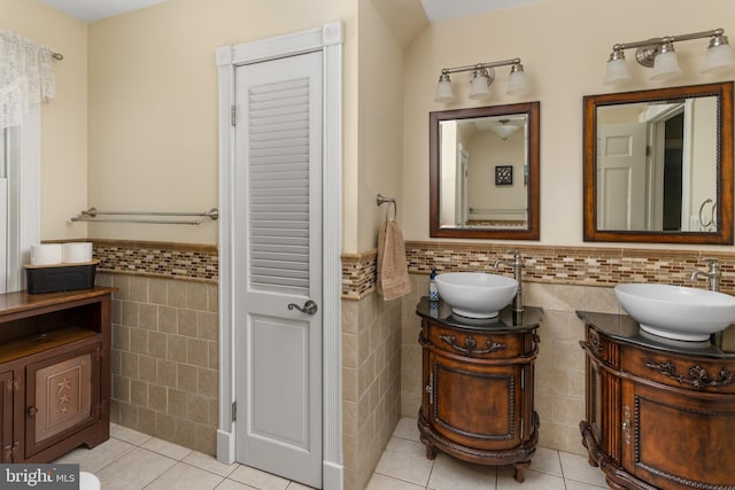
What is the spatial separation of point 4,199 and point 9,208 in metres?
0.05

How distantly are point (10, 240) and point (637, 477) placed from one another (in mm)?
3221

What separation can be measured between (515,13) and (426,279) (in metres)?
1.59

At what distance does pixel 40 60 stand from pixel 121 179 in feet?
2.35

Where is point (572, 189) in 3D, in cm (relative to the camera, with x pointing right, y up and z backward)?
(110, 30, -203)

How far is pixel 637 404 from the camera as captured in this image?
1.55m

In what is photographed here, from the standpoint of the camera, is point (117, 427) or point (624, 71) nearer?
point (624, 71)

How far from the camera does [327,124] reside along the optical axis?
5.53 ft

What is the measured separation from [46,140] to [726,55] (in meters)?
3.42

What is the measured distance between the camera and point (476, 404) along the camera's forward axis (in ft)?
5.88

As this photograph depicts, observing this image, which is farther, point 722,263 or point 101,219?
point 101,219

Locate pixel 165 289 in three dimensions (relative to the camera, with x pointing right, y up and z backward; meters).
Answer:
(-1.14, -0.25, -2.13)

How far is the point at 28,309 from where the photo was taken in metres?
1.74

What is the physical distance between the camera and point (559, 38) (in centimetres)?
201

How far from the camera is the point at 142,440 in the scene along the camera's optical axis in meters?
2.17

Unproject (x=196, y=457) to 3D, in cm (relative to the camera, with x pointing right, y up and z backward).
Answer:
(-92, -114, -203)

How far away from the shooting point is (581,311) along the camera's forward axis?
78.8 inches

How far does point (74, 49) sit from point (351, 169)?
1.97 meters

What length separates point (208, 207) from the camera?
1989 millimetres

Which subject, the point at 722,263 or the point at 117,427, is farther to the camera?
the point at 117,427

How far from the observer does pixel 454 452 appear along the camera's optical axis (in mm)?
1822
